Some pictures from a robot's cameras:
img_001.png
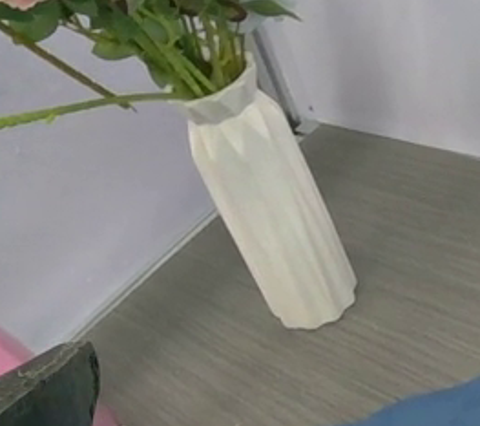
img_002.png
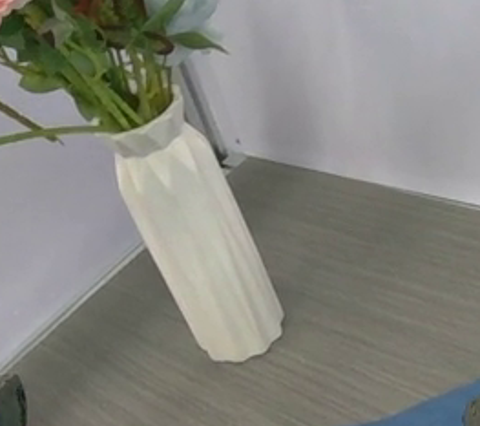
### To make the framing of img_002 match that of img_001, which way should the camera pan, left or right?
left

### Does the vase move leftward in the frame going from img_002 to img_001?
no

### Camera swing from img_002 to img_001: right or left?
left

